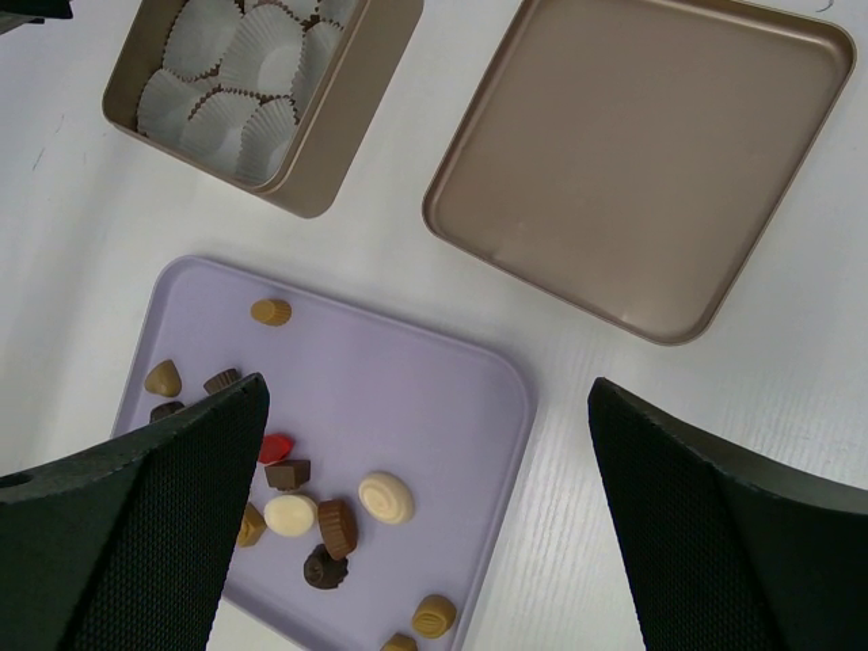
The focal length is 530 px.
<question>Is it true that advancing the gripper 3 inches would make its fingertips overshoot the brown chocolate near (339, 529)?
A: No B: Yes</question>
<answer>B: Yes</answer>
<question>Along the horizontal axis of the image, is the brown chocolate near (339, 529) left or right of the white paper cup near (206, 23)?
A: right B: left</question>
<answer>A: right</answer>
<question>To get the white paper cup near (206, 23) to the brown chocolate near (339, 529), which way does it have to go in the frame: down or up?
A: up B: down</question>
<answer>B: down</answer>
